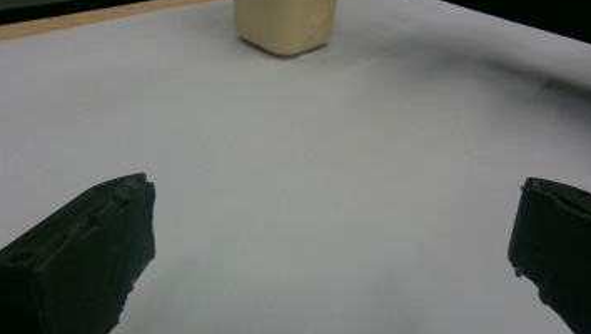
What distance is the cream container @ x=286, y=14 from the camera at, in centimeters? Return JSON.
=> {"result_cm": 32.5}
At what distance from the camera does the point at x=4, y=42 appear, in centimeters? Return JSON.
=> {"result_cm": 32.6}
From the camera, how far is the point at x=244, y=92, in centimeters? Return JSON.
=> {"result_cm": 30.0}
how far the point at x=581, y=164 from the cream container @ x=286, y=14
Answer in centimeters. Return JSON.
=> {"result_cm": 26.7}
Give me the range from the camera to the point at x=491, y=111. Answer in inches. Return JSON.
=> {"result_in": 12.5}
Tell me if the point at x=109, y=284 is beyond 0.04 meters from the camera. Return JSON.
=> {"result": true}
